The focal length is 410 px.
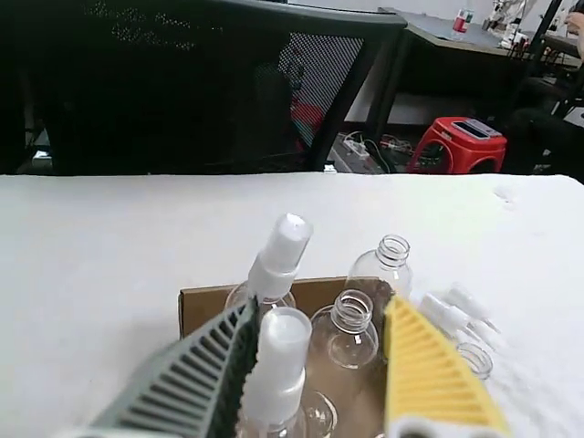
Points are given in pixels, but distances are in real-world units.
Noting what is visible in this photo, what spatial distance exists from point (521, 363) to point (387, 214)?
0.165 meters

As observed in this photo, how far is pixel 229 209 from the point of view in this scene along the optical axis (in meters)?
0.361

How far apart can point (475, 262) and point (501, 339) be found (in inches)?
3.19

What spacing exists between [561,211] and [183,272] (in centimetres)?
44.2

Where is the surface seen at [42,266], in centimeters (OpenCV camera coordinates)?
(-16.4, 3.5, 28.1)

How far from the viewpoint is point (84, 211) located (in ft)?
1.061

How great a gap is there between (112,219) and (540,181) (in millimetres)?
505

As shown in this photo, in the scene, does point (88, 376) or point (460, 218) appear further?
point (460, 218)

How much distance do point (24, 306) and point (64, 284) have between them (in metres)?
0.026

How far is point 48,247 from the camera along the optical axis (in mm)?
293

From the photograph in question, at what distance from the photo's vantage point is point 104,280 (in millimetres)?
284

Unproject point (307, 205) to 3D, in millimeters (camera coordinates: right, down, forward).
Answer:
(22, -8, 389)

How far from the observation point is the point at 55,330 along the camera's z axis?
253 mm

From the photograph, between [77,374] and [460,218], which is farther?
[460,218]

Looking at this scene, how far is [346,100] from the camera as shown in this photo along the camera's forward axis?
1.884ft

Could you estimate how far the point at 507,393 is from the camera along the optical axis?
29.2cm

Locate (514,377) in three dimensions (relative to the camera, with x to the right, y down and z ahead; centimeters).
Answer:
(16.8, 11.9, 30.3)

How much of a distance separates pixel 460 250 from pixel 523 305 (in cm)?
6.9

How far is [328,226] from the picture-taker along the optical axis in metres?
0.374

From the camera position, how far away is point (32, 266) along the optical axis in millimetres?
280

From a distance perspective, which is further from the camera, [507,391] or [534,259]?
[534,259]
